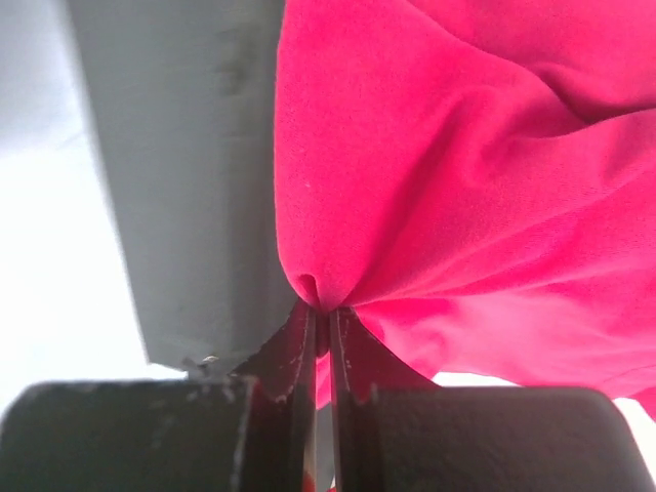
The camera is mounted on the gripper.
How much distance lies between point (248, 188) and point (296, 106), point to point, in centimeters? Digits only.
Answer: 7.3
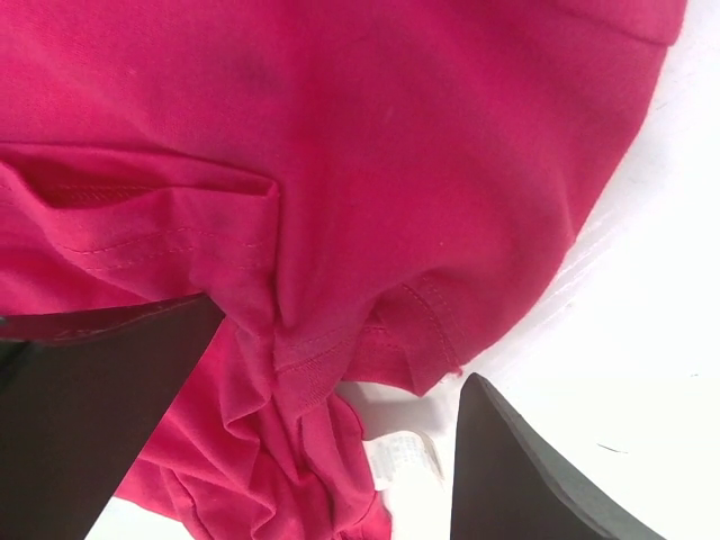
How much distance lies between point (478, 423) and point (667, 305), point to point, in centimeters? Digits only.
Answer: 10.0
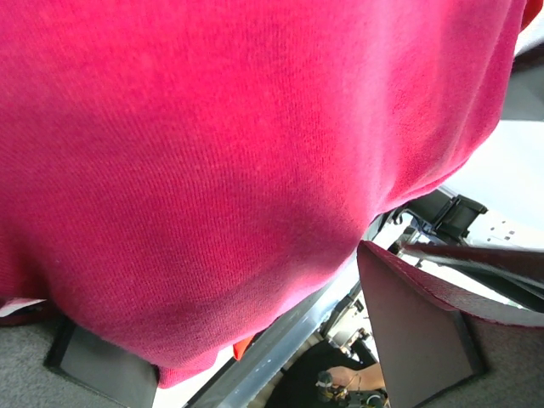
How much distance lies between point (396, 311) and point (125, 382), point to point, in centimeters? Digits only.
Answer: 8.1
